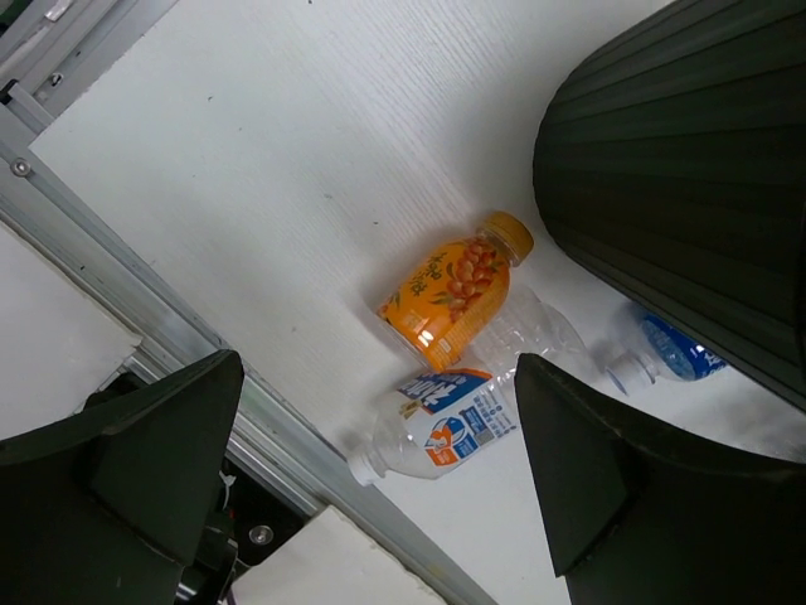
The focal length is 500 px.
Question: Imagine the robot picked up the ribbed bin at column 670, row 154 and placed it at the orange bottle at column 457, row 289. Would it have moved the object closer to the camera or farther from the camera?
Answer: Farther.

Question: If the ribbed bin at column 670, row 154 were picked up and set down at the orange bottle at column 457, row 289, which way would it have moved across the image: left or right?
Answer: Left.

Question: Getting the plastic bottle at column 443, row 416 to the ribbed bin at column 670, row 154 means moving it which way on screen, right or left?
Answer: Right.

